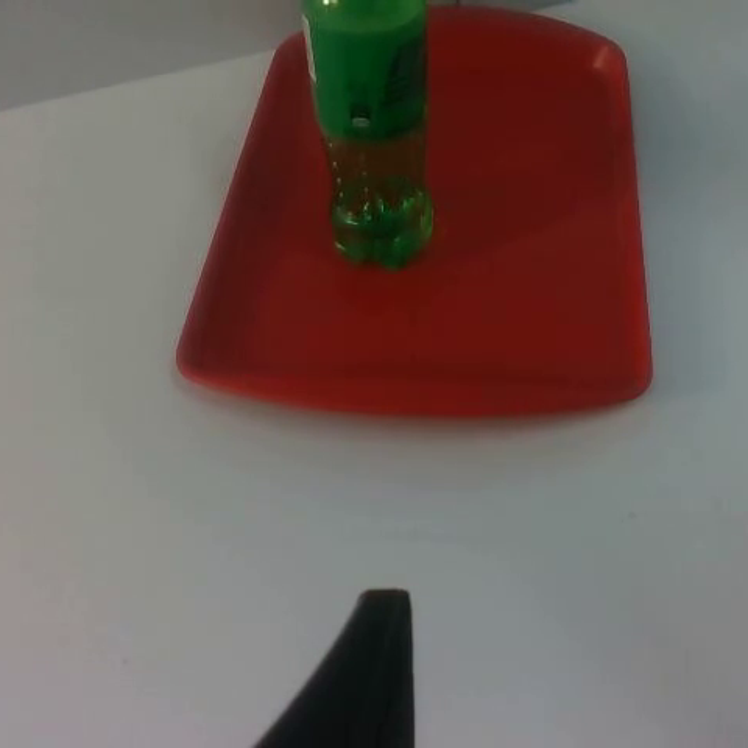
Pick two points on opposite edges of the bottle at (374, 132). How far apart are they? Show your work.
Physical size ~ 5.4 cm
Edge pixels: (323, 135), (424, 131)
Size in the image = sqrt((424 - 323)**2 + (135 - 131)**2) = 101 px
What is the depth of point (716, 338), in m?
0.54
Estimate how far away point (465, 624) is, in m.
0.43
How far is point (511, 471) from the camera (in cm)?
47.9
